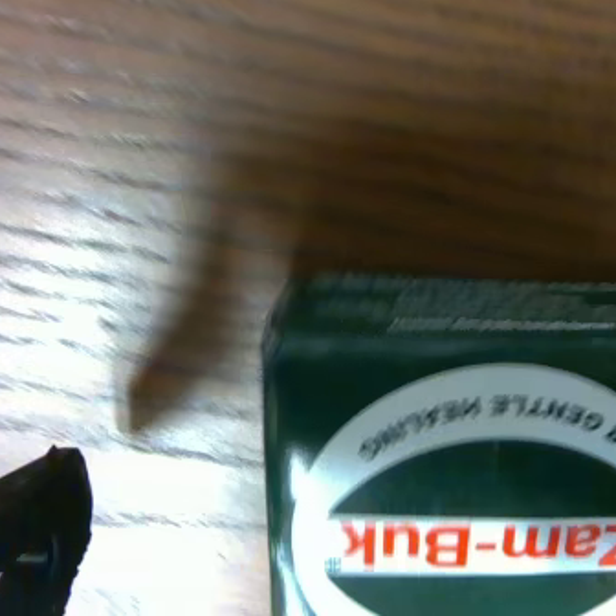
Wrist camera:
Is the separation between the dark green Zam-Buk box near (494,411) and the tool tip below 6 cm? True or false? True.
